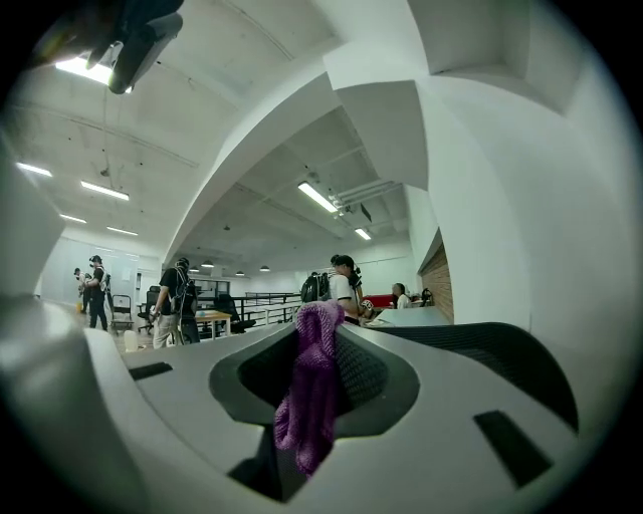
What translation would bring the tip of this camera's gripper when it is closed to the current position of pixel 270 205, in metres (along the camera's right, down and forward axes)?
(-1.277, -1.348, 3.782)

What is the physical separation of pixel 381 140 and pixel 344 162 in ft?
8.302

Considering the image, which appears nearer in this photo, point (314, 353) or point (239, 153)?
point (314, 353)

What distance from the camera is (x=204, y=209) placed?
5.612 feet

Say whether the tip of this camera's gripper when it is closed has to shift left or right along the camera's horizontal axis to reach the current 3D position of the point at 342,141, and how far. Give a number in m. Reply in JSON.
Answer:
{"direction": "right", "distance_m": 0.382}

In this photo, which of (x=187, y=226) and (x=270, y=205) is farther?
(x=270, y=205)

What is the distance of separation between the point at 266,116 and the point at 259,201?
10.355 feet

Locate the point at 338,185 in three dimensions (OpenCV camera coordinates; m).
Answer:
(0.442, -1.535, 3.232)

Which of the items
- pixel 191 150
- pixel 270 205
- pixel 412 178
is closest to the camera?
pixel 412 178

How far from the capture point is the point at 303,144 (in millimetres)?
2130

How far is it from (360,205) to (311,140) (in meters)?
1.950

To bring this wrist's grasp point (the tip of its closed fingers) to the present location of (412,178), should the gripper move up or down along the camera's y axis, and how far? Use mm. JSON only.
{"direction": "up", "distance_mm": 346}

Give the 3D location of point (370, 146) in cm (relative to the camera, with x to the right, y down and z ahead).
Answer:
(18.3, -37.9, 45.5)

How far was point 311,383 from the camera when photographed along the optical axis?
3.49 inches

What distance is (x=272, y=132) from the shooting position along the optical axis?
0.854m

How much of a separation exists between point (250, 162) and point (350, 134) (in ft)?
5.590

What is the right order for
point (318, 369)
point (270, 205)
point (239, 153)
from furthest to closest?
point (270, 205), point (239, 153), point (318, 369)

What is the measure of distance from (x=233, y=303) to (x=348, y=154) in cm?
391.4

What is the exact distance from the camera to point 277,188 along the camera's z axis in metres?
3.249

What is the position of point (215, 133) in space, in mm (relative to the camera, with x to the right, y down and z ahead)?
(-1600, -1874, 1707)

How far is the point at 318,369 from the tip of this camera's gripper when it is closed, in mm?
34

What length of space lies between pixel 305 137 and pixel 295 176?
974 mm

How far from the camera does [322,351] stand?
96mm

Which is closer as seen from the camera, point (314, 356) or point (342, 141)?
point (314, 356)

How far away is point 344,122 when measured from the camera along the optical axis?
1.745 m

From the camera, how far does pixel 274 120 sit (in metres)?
0.774

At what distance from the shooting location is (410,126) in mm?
282
